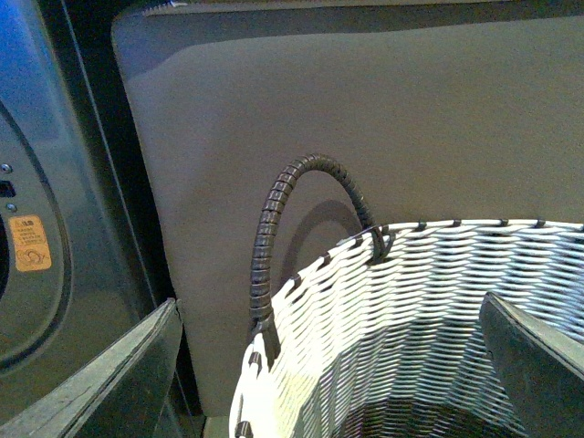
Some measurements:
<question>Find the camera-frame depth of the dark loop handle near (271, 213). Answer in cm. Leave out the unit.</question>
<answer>20.4</answer>
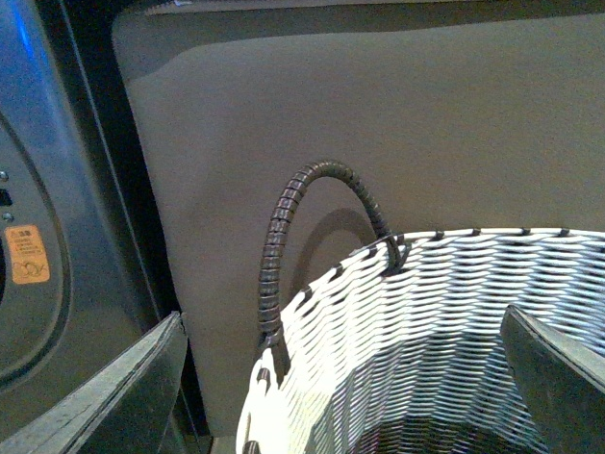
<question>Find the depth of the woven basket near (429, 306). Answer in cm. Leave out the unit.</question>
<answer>34.4</answer>
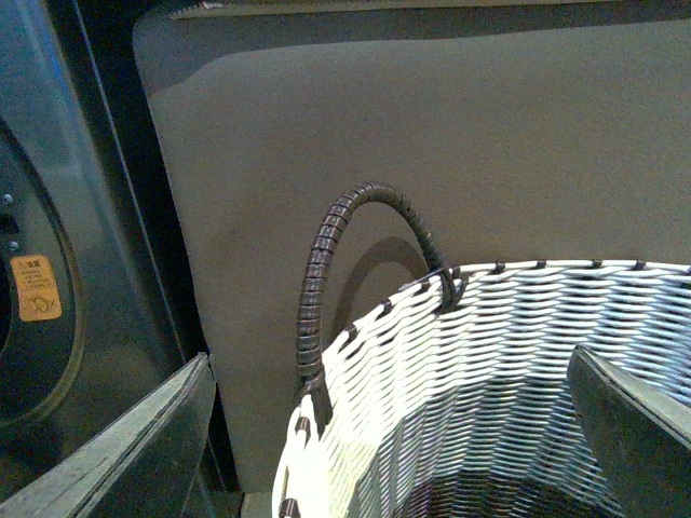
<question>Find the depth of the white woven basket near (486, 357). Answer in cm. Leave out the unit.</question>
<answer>35.1</answer>
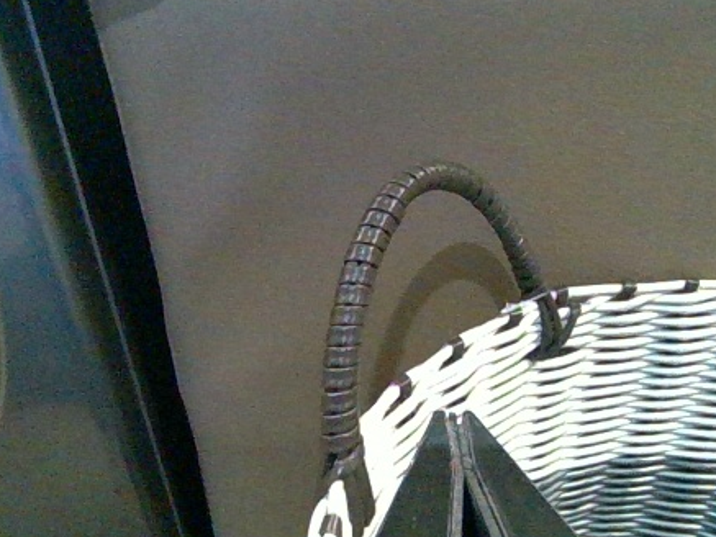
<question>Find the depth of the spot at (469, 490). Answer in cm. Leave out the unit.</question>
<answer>7.9</answer>
